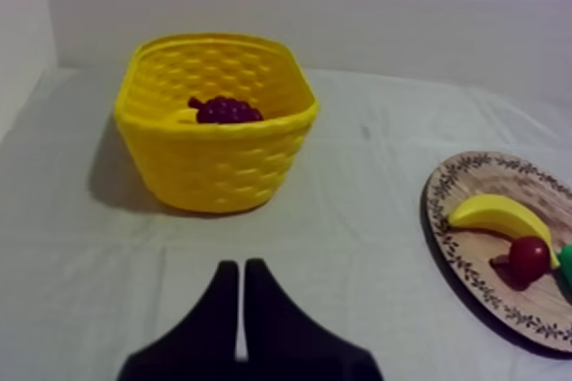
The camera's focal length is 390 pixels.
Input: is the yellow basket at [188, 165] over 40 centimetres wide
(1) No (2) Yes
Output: 1
